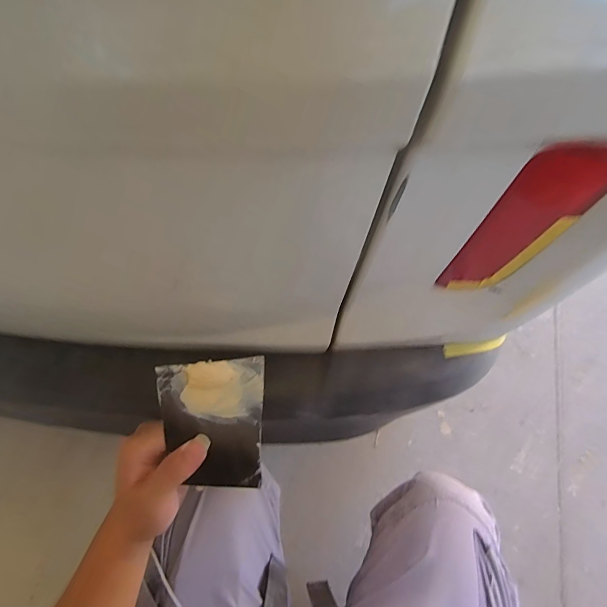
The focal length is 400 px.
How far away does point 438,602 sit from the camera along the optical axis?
17.52 inches

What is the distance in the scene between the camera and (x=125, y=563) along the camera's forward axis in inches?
12.40

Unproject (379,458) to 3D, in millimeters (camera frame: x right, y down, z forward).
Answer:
(159, 328, 815)

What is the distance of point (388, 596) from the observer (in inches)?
18.33

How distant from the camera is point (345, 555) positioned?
2.359ft

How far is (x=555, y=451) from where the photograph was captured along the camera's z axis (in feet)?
2.748

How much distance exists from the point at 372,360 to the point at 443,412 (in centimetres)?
63.9

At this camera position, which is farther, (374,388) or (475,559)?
(475,559)

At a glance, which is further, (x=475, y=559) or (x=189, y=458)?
(x=475, y=559)

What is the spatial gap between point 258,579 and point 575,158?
1.756 feet

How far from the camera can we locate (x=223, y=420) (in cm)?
29.4

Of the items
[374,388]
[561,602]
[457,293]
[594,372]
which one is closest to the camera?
[457,293]

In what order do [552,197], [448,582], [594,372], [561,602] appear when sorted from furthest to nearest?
[594,372] → [561,602] → [448,582] → [552,197]

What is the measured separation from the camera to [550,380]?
0.904m

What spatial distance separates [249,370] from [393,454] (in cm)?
64.3

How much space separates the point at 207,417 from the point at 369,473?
2.026 feet

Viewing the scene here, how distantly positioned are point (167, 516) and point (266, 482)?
0.312 metres

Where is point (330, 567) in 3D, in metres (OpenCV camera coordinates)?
(0.051, 0.500, 0.708)

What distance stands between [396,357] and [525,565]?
2.341ft

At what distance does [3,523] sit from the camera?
0.745 metres

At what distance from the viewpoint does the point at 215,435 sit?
0.972 feet

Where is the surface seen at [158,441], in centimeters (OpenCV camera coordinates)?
(-11.0, 10.6, 28.9)

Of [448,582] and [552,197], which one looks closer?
[552,197]
